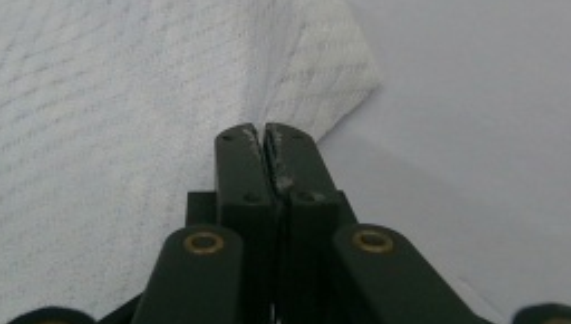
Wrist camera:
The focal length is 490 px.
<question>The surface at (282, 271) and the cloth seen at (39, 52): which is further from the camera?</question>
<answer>cloth seen at (39, 52)</answer>
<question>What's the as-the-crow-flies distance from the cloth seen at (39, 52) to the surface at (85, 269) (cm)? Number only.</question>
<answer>7.3</answer>
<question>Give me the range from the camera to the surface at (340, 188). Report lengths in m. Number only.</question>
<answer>0.118</answer>
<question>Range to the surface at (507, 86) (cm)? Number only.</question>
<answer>12.6</answer>
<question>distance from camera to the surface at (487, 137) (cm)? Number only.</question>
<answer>12.2</answer>
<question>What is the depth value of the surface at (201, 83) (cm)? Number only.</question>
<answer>11.6</answer>
